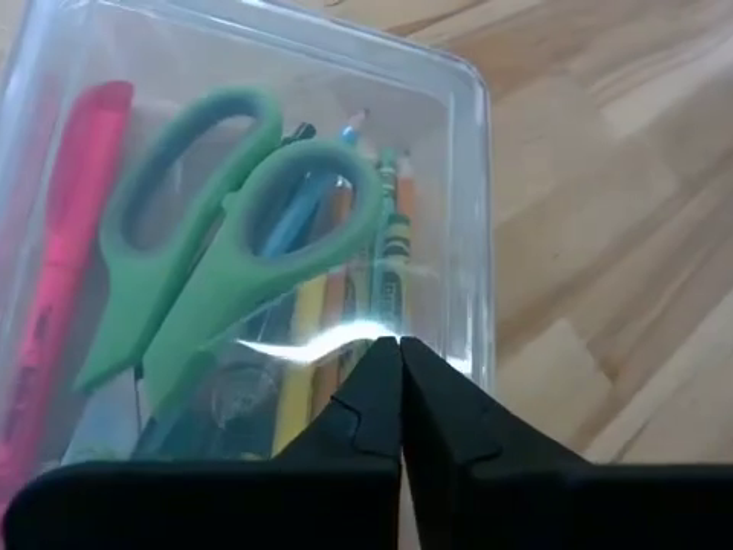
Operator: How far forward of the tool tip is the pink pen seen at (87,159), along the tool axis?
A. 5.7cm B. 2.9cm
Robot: B. 2.9cm
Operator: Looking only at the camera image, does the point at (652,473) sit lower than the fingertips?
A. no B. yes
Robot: B. yes
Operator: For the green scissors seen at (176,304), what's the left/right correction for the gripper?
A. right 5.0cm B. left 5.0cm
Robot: B. left 5.0cm
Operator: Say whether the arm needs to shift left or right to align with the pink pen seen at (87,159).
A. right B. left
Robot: B. left
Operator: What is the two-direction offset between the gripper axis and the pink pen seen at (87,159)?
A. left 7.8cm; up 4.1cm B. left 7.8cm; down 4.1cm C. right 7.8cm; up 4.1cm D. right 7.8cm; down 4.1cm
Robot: A. left 7.8cm; up 4.1cm
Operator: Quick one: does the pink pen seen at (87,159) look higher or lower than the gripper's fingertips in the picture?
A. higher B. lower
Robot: A. higher
